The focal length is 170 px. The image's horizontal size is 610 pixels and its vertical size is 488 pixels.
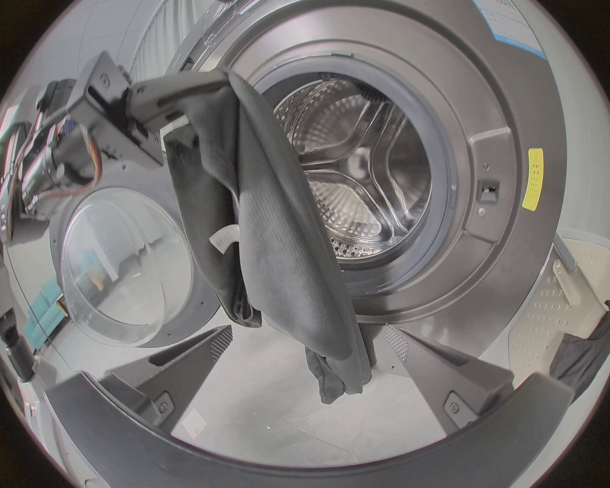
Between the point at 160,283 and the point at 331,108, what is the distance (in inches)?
23.63

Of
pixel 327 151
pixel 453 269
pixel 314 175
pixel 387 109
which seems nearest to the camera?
pixel 453 269

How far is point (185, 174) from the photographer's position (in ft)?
0.334

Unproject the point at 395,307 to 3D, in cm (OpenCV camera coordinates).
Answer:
(13.4, 9.4, 21.7)

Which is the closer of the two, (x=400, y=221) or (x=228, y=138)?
(x=228, y=138)

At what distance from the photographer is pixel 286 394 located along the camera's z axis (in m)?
0.362

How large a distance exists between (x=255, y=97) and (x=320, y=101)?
0.433m

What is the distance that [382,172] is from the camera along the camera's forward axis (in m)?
0.386

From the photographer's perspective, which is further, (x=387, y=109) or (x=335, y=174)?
(x=335, y=174)

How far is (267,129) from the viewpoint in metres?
0.086

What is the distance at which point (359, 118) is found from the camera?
346 millimetres

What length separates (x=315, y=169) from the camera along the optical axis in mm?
483

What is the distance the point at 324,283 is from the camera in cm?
11.3

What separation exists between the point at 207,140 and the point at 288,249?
8.0 cm

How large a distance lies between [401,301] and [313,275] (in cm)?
17.6

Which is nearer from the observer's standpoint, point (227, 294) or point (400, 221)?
point (227, 294)

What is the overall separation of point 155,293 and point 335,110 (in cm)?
62.6

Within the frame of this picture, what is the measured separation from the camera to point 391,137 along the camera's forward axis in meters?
0.330

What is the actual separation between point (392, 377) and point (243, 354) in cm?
48.9

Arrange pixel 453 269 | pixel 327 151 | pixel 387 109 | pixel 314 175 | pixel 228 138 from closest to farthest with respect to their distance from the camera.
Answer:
pixel 228 138 < pixel 453 269 < pixel 387 109 < pixel 327 151 < pixel 314 175

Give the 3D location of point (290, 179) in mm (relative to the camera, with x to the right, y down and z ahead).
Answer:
(-9, -38, 93)

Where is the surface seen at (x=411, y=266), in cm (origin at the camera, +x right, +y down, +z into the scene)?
(12.6, 2.6, 17.4)

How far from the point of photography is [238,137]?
3.36 inches
